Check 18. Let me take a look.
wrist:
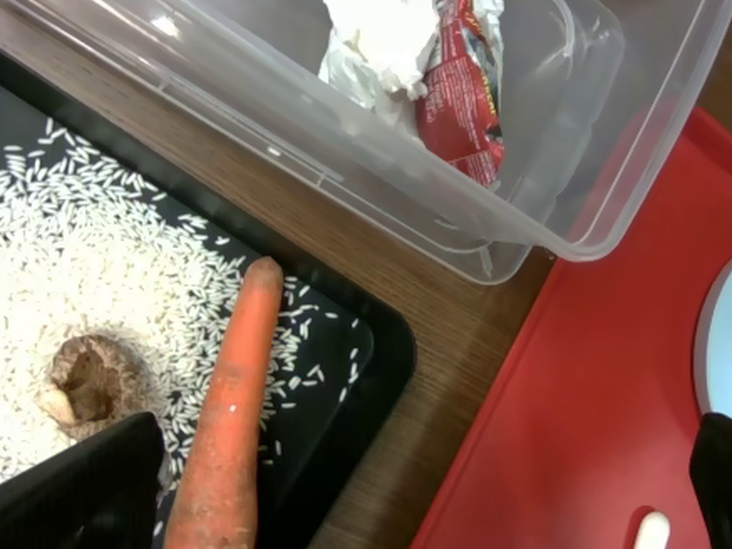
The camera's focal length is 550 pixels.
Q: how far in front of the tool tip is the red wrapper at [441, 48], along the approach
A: Approximately 0.190 m.
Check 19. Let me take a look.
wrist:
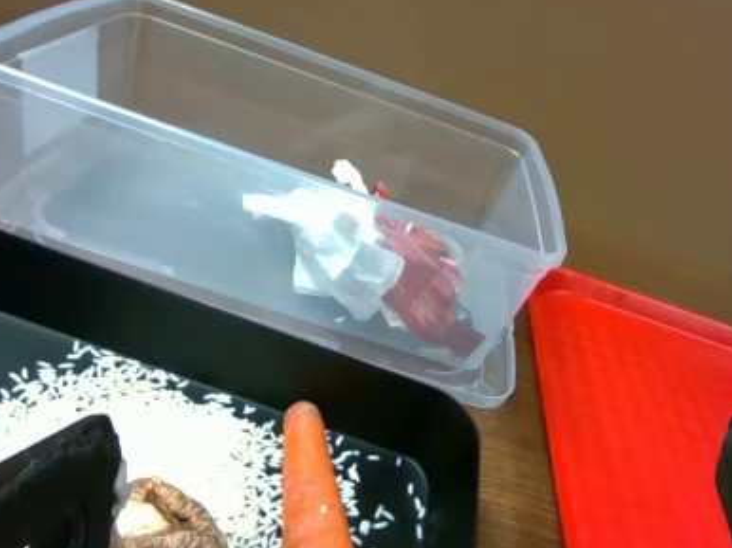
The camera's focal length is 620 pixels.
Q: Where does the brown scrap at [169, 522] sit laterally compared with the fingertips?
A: Left by 0.087 m.
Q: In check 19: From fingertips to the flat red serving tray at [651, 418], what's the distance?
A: Approximately 0.356 m.
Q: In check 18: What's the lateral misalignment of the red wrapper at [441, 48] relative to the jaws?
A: Right by 0.004 m.
